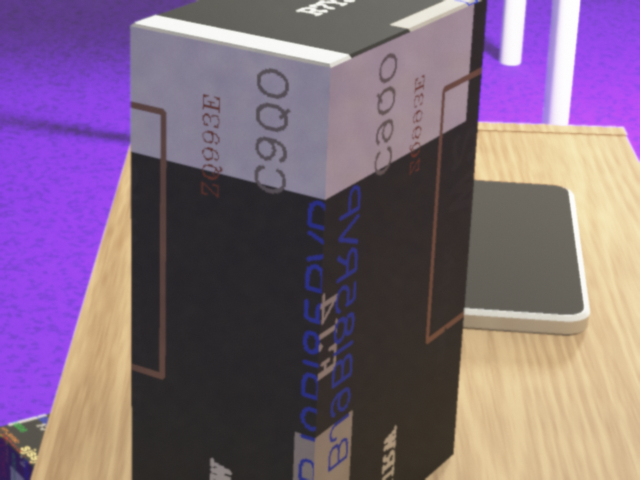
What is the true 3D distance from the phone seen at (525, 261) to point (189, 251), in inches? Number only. 9.5
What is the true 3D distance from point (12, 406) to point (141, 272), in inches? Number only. 36.7
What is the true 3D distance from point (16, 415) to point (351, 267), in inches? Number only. 37.4
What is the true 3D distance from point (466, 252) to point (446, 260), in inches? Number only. 0.5
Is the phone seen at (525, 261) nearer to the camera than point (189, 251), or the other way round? point (189, 251)
